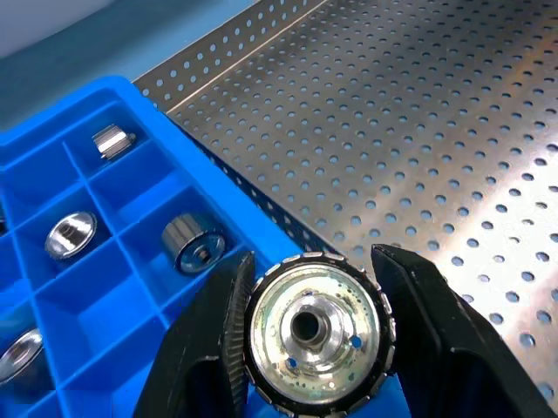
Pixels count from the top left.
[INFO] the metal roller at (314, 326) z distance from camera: 8.0 cm.
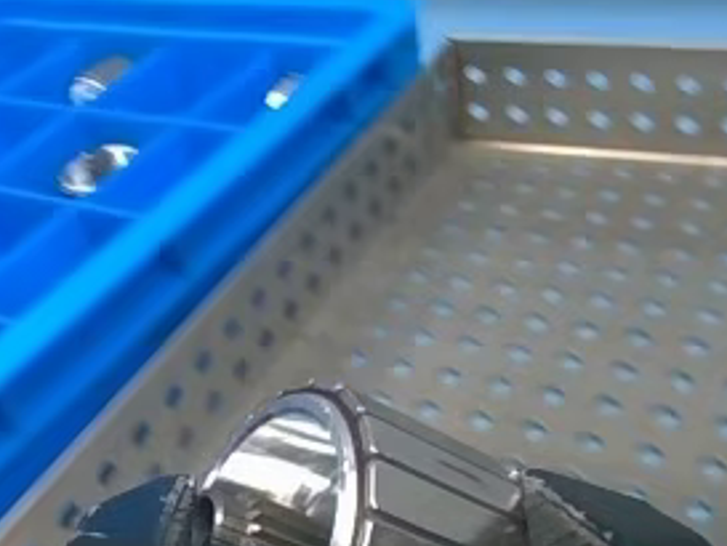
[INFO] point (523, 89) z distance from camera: 42.5 cm.
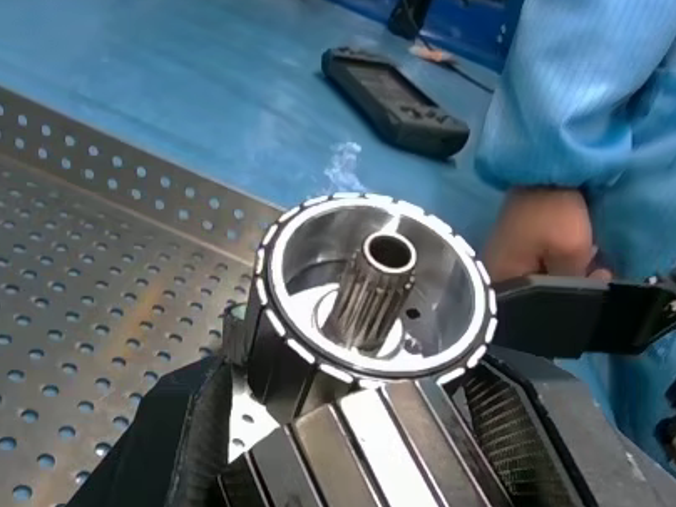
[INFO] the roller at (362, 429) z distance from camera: 7.6 cm.
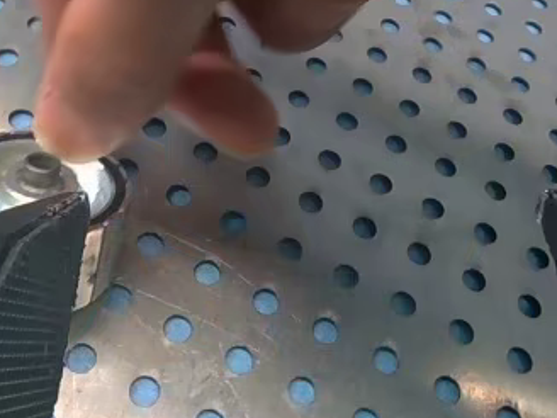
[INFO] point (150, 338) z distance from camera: 15.5 cm.
